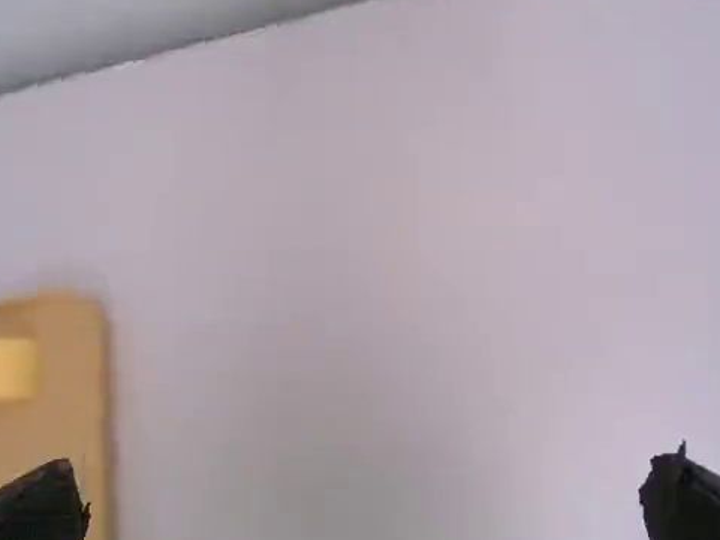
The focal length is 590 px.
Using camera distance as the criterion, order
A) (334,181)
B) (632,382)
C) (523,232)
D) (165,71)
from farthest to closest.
(165,71) → (334,181) → (523,232) → (632,382)

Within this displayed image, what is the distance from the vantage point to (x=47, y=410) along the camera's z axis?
12.44 inches

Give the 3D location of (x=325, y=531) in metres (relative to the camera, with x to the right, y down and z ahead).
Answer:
(-0.017, 0.126, 0.279)

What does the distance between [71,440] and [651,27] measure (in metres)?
0.40

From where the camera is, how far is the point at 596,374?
282 millimetres

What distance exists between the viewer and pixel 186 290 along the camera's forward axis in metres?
0.33

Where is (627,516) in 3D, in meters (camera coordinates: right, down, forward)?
(0.122, 0.112, 0.261)

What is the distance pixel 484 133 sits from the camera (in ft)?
1.09

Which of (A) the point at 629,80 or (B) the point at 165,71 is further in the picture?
(B) the point at 165,71

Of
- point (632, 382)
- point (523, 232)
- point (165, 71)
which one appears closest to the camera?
point (632, 382)

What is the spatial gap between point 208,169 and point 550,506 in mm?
262

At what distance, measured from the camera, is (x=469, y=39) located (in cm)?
35.6

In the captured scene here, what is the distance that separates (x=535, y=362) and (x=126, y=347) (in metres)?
0.22

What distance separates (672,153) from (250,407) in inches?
10.31

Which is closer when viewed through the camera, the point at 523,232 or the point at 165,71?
the point at 523,232

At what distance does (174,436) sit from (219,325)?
6.2cm

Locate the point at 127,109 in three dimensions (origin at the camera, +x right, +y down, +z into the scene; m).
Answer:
(-0.150, -0.104, 0.378)

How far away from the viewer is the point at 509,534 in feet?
0.87

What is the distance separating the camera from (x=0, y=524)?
2.90 inches

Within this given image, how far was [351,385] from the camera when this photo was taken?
29.9cm

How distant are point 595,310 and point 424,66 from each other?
175mm

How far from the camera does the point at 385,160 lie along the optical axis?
33.7 cm
